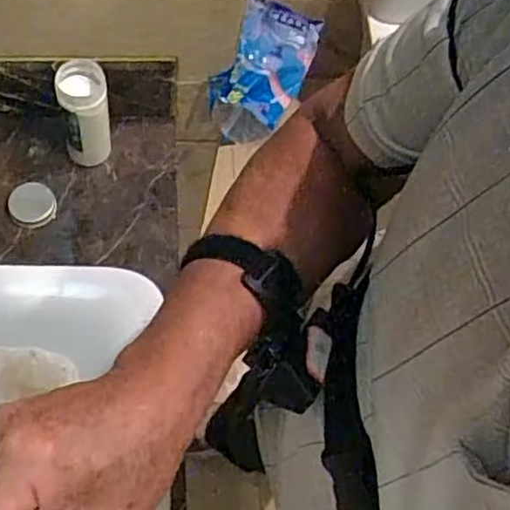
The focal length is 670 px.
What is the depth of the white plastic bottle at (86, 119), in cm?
83.0
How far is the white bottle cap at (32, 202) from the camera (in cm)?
85.1
